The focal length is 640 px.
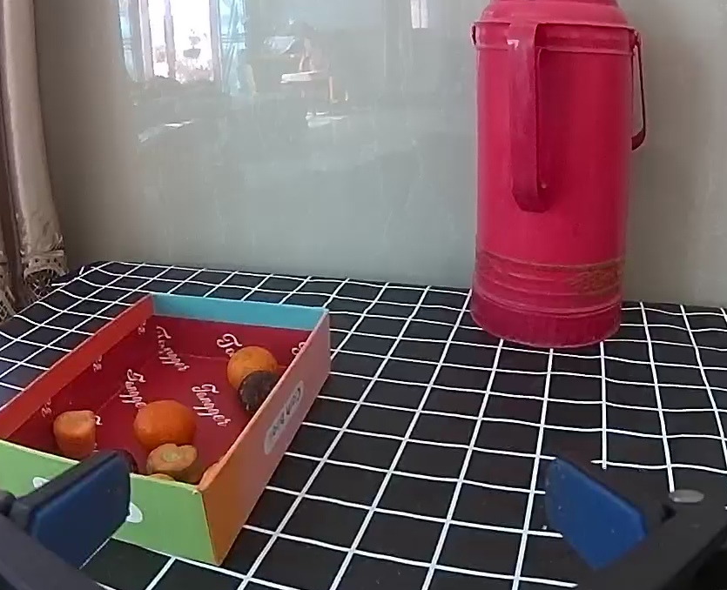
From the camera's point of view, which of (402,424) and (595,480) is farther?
(402,424)

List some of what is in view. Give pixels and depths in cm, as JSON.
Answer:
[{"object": "red flask", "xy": [556, 150], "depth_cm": 51.0}, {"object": "checked desk", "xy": [661, 412], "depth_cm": 46.2}]

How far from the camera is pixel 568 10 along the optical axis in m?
0.476

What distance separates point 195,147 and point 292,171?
0.446ft

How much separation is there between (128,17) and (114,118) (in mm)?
139

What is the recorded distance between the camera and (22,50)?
0.712 meters

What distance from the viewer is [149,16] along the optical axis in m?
0.740

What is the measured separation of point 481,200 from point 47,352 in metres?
0.445

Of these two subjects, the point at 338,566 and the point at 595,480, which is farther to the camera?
the point at 338,566

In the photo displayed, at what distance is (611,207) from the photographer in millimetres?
542

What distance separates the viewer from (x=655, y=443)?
42.7 centimetres

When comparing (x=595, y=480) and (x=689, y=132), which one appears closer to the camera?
(x=595, y=480)

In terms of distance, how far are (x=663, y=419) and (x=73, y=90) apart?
81.9 centimetres

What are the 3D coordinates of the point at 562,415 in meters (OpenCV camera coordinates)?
(0.151, 0.091, 0.469)

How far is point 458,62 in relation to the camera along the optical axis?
0.659 metres

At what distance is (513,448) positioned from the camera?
435 millimetres

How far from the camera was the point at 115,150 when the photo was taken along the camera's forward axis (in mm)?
817

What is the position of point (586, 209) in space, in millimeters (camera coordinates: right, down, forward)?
(192, -74, 533)
